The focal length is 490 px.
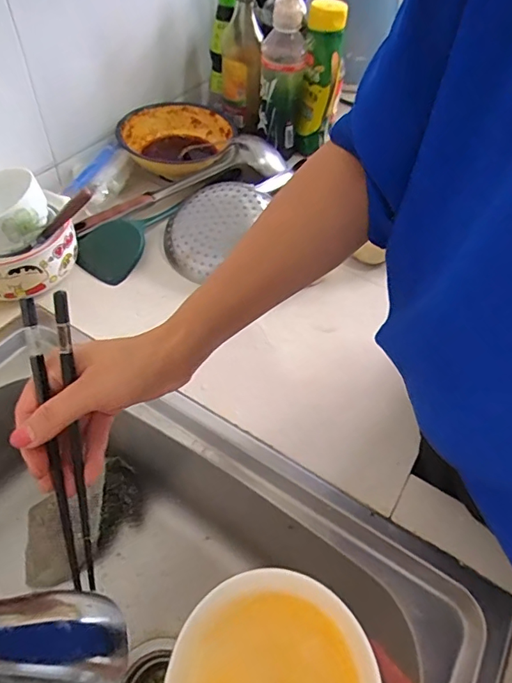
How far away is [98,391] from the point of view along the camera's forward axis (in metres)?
0.308

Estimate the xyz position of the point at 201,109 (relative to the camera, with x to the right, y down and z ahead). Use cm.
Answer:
(-8.8, -37.4, 77.6)

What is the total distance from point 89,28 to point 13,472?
0.613 m

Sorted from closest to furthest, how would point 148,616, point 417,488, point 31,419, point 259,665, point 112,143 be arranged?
point 31,419, point 259,665, point 417,488, point 148,616, point 112,143

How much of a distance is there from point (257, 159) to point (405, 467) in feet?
1.597

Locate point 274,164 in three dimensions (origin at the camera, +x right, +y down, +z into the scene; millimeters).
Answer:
(29, -272, 737)

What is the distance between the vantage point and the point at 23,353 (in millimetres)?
549

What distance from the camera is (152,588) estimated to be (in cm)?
56.6

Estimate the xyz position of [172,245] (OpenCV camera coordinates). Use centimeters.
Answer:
(-10.8, -12.4, 63.2)

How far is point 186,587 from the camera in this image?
22.67 inches

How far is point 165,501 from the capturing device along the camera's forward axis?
0.609m

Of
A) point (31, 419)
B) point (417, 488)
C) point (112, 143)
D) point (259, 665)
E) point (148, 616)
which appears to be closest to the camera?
point (31, 419)

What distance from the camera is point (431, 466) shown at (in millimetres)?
467

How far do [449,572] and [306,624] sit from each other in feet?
0.484

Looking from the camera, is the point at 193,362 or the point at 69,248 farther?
the point at 69,248

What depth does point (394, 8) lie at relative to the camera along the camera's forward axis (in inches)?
36.16

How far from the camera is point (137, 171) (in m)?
0.729

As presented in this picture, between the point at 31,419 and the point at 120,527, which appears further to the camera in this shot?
the point at 120,527

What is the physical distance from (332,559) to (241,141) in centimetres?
56.9

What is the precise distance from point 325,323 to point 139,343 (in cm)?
30.9

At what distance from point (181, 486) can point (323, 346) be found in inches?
9.63

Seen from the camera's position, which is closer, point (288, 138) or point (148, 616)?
point (148, 616)

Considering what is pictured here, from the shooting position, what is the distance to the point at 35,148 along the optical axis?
107.9cm
